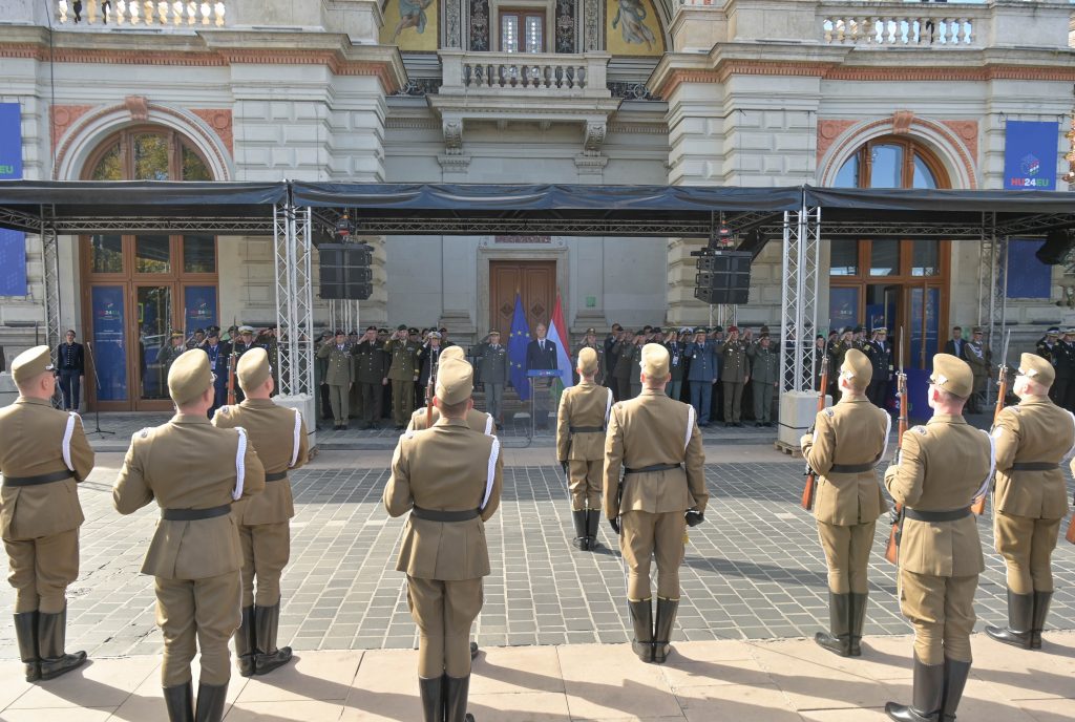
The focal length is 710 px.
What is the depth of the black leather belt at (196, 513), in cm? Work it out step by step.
Edge pixels: (161, 516), (231, 510)
Actual size ~ 34.0 cm
Size in the image = sqrt((231 - 161)**2 + (516 - 510)**2) = 70 px
Distance = focal length * actual size / size in the image = 710 * 34.0 / 70 = 344.9 cm
